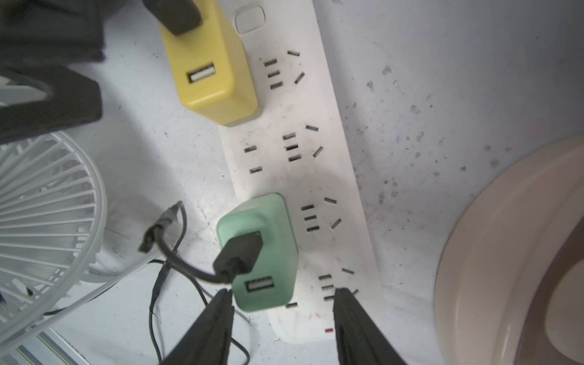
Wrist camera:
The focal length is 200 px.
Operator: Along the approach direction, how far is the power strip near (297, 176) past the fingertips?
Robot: approx. 2.4 in
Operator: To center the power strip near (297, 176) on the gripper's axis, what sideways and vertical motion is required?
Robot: right by 0.2 in, up by 1.2 in
